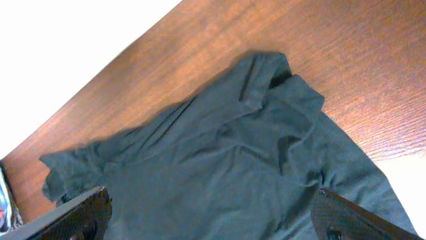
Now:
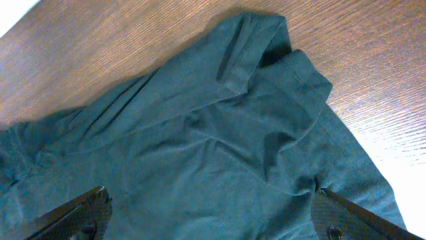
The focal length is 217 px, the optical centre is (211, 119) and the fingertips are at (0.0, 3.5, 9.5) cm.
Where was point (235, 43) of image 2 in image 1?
[250, 74]
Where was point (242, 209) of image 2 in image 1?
[264, 202]
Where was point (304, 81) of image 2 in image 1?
[302, 95]
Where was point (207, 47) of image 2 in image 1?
[231, 77]
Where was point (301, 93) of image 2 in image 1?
[301, 104]
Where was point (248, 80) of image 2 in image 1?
[262, 99]
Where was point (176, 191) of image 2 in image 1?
[211, 190]
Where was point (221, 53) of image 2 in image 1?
[241, 81]
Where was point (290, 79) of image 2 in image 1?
[292, 95]
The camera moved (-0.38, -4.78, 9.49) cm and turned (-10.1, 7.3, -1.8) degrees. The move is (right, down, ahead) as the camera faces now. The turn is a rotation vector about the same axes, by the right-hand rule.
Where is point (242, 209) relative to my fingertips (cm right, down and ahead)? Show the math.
Match in image 1: (264, 202)
Lens distortion: small
With the camera's turn undone = (264, 202) rotated by (10.1, -7.3, 1.8) degrees = (232, 160)
Disparity in y = 160 - 209 = -49 px
Pixels from centre = 160 - 119 = 41 px
Depth = (focal length * move down - pixels from centre * move ahead) / disparity = (217 * (-4.78) - 41 * 9.49) / (-49) = (-1037.26 - 389.09) / (-49) = -1426.35 / (-49) = 29.1 cm
Right of the camera ~ 4.3 cm
Down from the camera ~ 12.3 cm
From the fingertips = (right, down, depth) - fingertips = (4.3, 12.3, 29.1) - (0.0, 3.5, 9.5) = (4.3, 8.8, 19.6) cm
Between the fingers? no
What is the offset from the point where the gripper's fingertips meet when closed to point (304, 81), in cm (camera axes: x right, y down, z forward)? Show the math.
Match in image 1: (302, 95)
Lens distortion: small
With the camera's turn undone = (302, 95) rotated by (10.1, -7.3, 1.8) degrees = (275, 60)
Disparity in x = 275 - 304 = -29 px
Pixels from centre = 275 - 211 = 64 px
Depth = (focal length * move right - pixels from centre * move ahead) / disparity = (217 * (-0.38) - 64 * 9.49) / (-29) = (-82.46 - 607.36) / (-29) = -689.82 / (-29) = 23.8 cm
Right of the camera = (x - centre x) * depth / focal length = (304 - 211) * 23.8 / 217 = 10.2 cm
Down from the camera = (y - centre y) * depth / focal length = (81 - 119) * 23.8 / 217 = -4.2 cm
From the fingertips = (right, down, depth) - fingertips = (10.2, -4.2, 23.8) - (0.0, 3.5, 9.5) = (10.2, -7.7, 14.3) cm
Between the fingers? no
